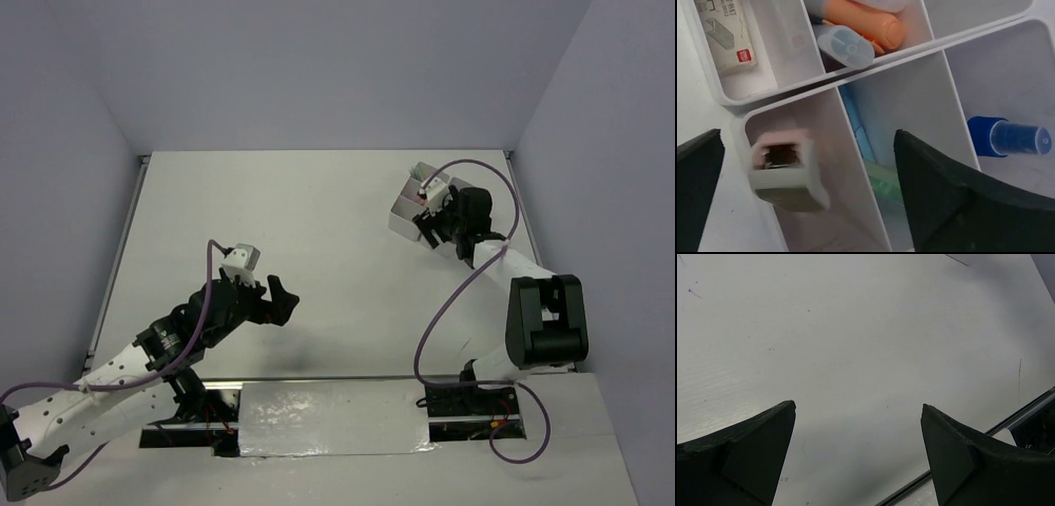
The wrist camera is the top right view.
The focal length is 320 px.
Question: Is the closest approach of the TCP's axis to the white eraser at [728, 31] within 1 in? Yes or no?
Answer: No.

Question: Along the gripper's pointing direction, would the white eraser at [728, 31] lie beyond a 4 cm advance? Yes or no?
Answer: Yes.

